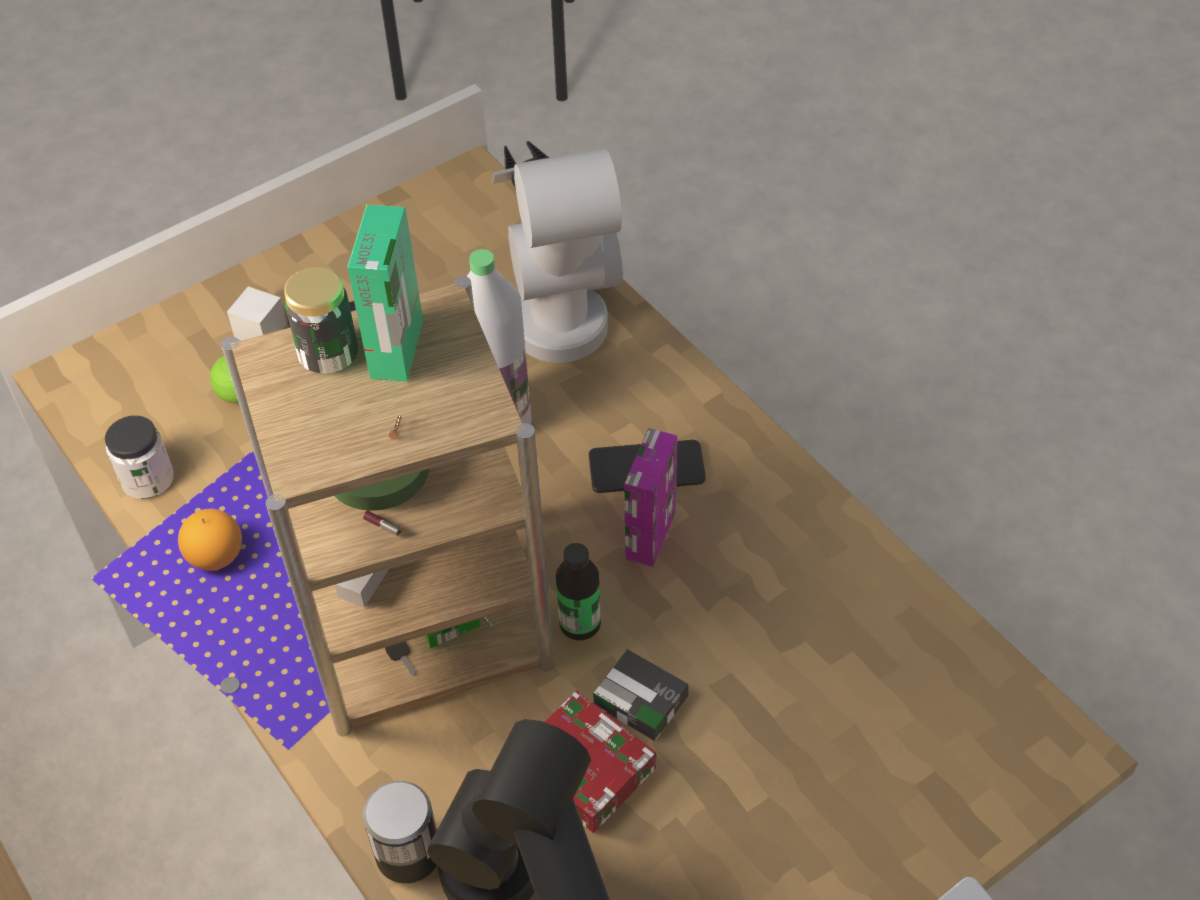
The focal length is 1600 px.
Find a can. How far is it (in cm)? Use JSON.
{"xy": [400, 831], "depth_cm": 170.2}
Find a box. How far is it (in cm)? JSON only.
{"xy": [386, 292], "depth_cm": 154.1}
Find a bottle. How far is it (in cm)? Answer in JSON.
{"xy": [578, 594], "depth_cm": 189.4}
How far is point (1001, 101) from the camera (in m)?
3.713
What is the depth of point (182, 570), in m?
2.052
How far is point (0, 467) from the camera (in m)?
3.098
